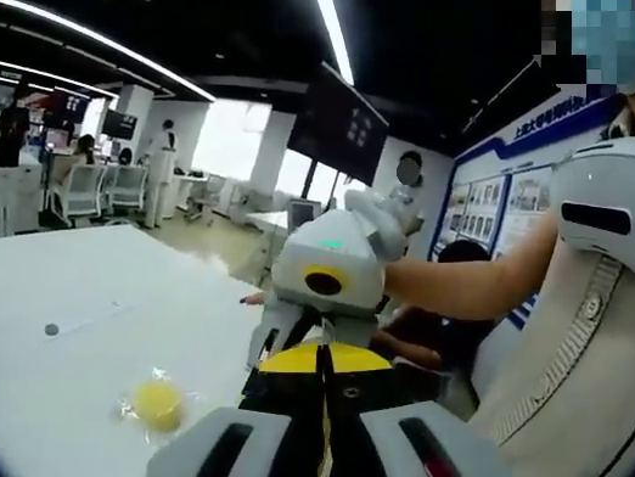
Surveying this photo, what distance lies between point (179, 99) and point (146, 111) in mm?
943

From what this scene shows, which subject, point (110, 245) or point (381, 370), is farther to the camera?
point (110, 245)

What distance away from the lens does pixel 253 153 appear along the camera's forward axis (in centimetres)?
511.8

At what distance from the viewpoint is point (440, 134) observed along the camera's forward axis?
385.6 centimetres

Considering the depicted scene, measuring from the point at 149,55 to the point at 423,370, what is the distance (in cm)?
523.7

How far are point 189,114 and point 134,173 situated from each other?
11.446 ft

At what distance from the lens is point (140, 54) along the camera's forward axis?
258.0 cm

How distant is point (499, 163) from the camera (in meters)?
2.286

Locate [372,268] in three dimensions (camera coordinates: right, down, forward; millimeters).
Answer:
(33, 18, 153)

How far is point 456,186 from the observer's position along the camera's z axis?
3.776 m

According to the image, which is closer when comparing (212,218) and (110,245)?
(110,245)

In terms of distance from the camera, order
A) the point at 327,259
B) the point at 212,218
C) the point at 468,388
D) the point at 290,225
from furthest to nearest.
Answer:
the point at 212,218 → the point at 468,388 → the point at 290,225 → the point at 327,259

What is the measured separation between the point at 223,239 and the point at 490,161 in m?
4.035

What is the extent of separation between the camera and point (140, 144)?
17.282 feet

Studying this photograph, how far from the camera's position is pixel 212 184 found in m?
4.603

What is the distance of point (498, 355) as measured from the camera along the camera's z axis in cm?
151.3

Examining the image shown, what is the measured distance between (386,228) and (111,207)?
11.501ft

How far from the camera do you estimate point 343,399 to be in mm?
64

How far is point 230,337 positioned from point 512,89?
3167 mm

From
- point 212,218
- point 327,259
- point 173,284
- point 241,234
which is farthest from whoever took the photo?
point 212,218

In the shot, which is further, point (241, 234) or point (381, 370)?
point (241, 234)

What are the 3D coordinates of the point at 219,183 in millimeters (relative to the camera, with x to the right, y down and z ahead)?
(-1892, -1047, 4635)

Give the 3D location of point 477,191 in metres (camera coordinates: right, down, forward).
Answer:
(2.074, -0.583, 2.838)
